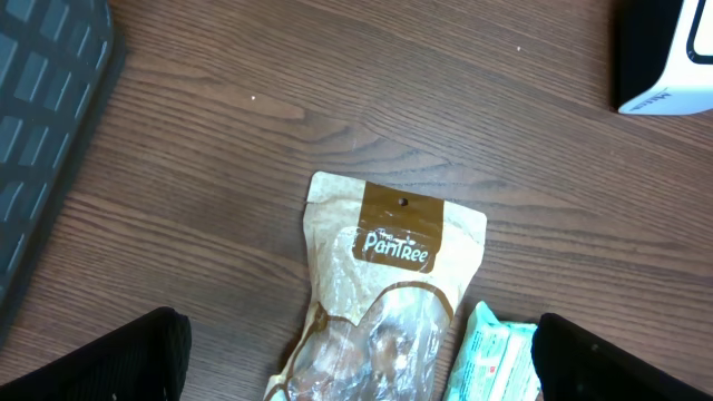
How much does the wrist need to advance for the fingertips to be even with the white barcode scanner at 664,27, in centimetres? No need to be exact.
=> Approximately 24 cm.
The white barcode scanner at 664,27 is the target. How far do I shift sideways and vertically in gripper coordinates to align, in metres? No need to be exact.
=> The in-plane displacement from the gripper axis to the white barcode scanner at 664,27 amounts to 0.24 m right and 0.07 m up.
